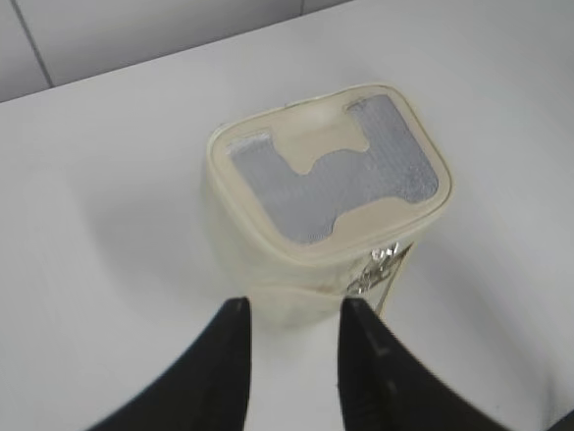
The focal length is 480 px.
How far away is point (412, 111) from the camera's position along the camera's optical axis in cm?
39.6

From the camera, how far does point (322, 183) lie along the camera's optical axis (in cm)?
35.3

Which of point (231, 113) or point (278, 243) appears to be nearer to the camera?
point (278, 243)

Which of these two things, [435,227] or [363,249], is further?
[435,227]

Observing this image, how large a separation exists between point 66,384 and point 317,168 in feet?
0.883

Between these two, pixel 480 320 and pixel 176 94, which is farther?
pixel 176 94

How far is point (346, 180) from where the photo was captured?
35.7 centimetres

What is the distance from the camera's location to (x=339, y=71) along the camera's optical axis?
0.603m

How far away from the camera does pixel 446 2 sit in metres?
0.690

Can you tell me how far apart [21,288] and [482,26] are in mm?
650

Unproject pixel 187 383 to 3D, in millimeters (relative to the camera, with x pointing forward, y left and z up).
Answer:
(80, 16, -27)

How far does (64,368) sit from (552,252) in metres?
0.481

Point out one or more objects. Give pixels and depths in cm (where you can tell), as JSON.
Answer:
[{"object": "bag", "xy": [329, 188], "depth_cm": 35.2}, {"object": "ring pulls", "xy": [378, 270]}]

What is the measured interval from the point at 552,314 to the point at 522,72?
33.1cm

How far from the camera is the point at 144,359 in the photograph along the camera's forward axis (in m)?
0.416

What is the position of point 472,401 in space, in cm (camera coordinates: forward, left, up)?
(43.0, -16.1, -16.1)

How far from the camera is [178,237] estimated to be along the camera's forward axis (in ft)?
1.554

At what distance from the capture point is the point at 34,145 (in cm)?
50.5
